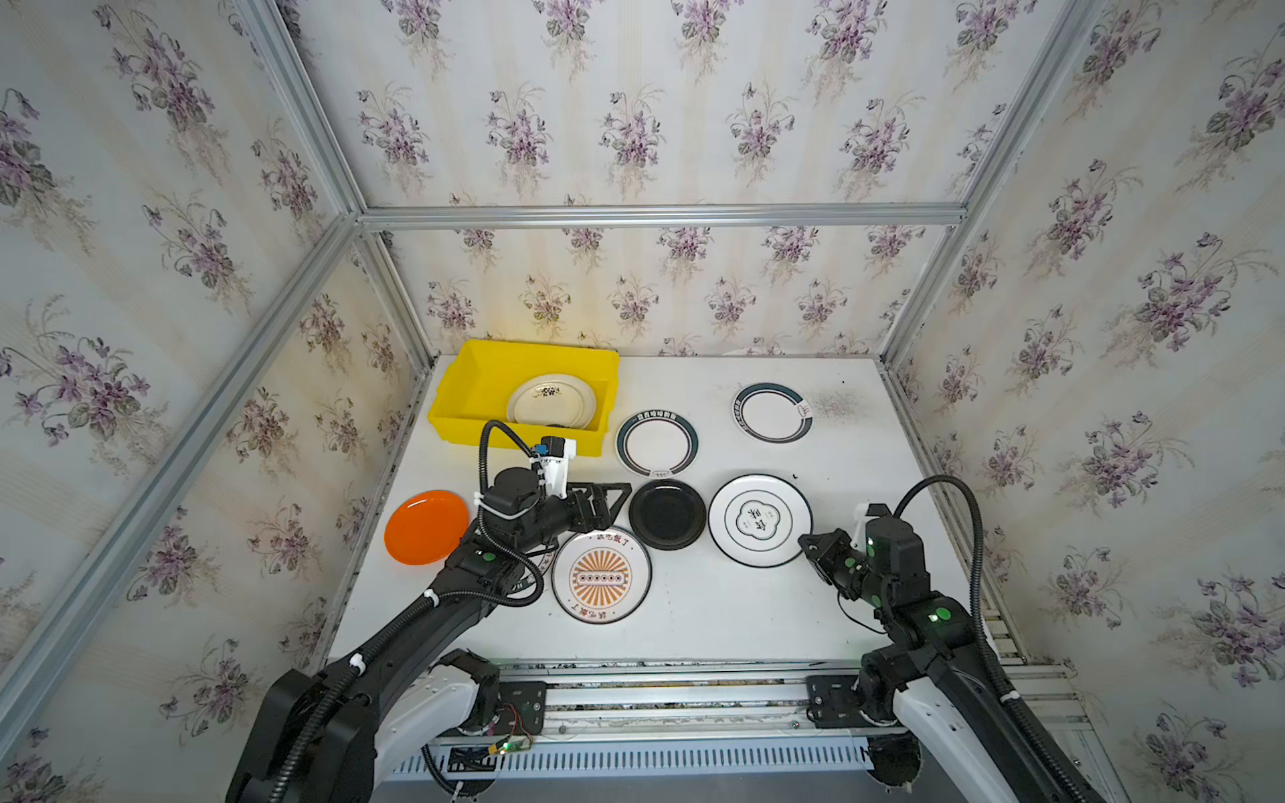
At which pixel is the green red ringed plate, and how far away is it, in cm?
(653, 442), 106.9 cm
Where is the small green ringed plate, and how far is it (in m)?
(776, 413), 1.142 m
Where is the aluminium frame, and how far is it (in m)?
(353, 218), 0.925 m
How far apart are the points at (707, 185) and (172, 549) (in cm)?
101.7
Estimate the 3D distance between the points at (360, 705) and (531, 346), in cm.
89.2
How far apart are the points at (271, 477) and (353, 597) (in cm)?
25.3
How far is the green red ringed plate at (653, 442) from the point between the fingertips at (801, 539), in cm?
37.5
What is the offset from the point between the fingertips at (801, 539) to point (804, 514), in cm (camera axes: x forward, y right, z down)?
2.3, 1.3, -3.7
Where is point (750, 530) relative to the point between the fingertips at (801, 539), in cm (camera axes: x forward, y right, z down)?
3.0, -7.9, -0.6
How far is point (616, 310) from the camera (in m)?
1.204
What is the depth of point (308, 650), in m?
0.820
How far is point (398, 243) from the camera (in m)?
1.089
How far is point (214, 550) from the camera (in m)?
0.659
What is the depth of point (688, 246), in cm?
109.3
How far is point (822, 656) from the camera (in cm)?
79.7
